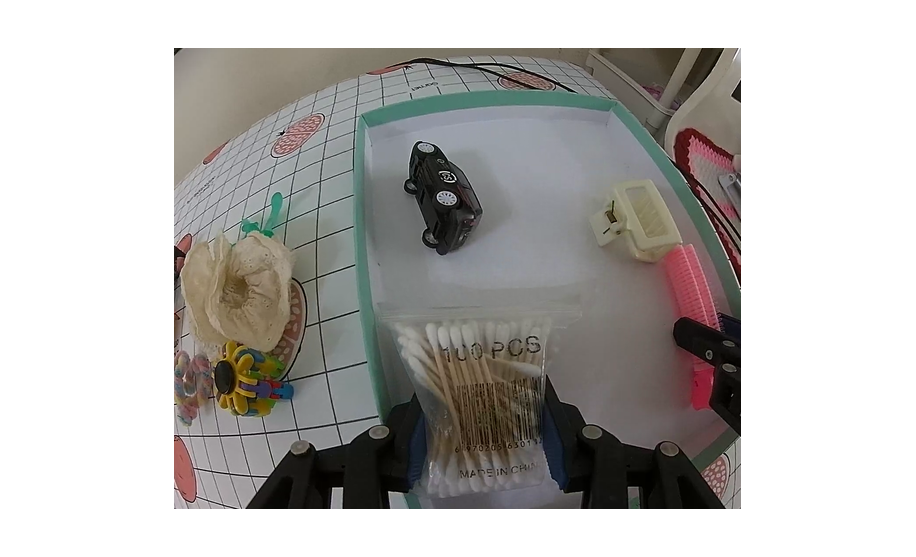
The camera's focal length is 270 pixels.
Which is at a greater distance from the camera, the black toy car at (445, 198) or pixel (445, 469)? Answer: The black toy car at (445, 198).
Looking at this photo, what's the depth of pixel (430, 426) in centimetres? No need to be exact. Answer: 9 cm.
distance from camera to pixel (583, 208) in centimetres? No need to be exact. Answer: 18 cm.
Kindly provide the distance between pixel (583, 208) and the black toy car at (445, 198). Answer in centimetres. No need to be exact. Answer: 11 cm.
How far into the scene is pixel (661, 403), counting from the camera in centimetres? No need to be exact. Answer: 12 cm.
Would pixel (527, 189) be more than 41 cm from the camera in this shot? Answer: No.
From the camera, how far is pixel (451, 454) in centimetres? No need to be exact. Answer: 9 cm.
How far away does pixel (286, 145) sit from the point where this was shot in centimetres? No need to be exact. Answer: 23 cm.
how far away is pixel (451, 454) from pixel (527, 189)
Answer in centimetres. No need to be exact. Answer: 18 cm.
